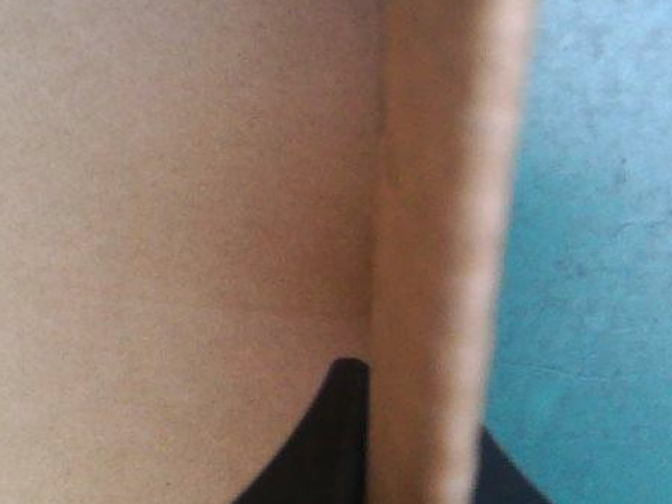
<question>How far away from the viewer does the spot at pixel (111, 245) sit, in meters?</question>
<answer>0.153 m.</answer>
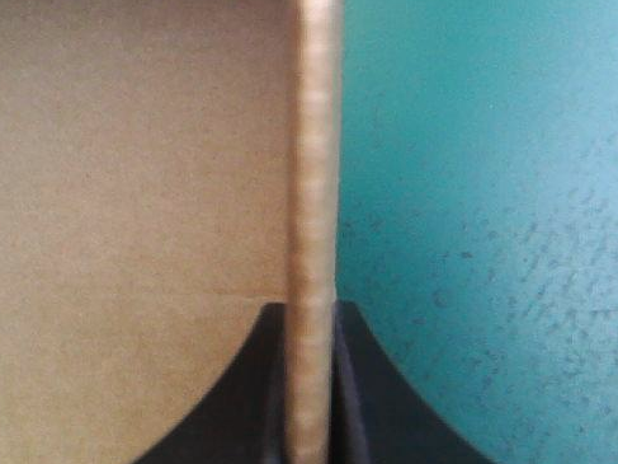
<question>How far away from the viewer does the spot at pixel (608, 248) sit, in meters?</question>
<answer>0.280 m.</answer>
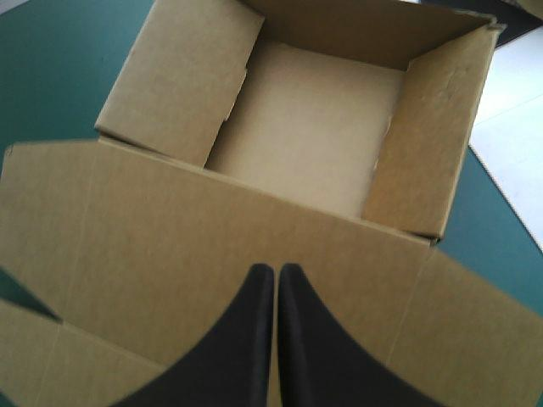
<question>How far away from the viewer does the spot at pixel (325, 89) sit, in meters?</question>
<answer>0.439 m.</answer>
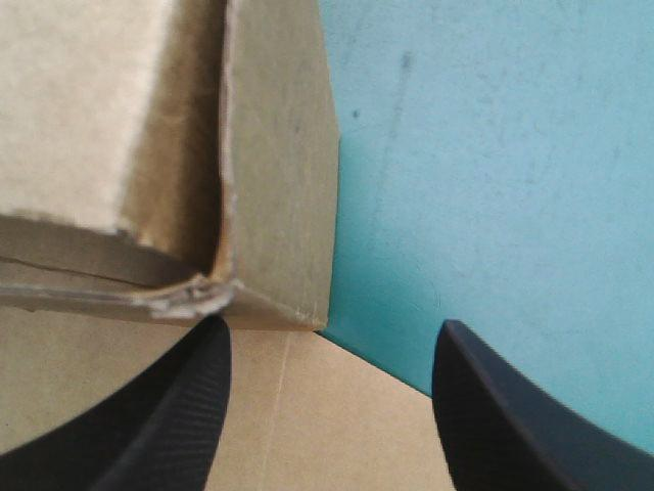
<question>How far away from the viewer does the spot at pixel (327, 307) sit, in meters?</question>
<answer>0.242 m.</answer>
